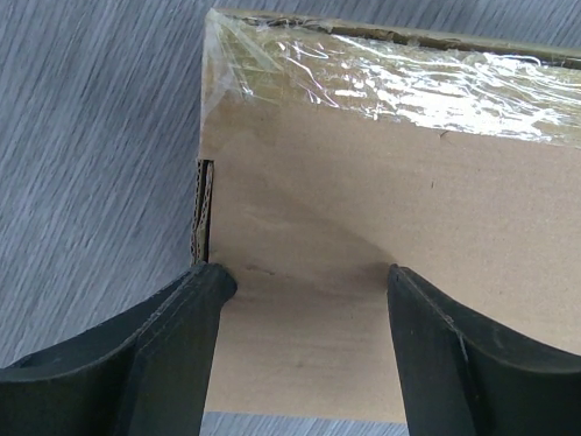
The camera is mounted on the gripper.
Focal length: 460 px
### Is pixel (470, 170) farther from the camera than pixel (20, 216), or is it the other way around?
pixel (20, 216)

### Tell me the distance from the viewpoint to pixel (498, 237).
approximately 5.8 inches

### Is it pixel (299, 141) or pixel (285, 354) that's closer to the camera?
pixel (299, 141)

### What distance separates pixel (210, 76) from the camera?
approximately 5.2 inches

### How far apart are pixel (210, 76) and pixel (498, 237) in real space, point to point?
approximately 4.1 inches

